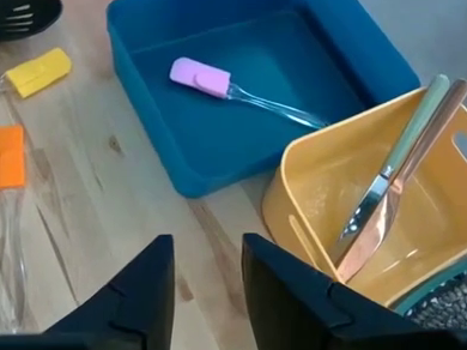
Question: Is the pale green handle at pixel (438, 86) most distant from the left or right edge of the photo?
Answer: left

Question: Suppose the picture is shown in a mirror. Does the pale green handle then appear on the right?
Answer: no

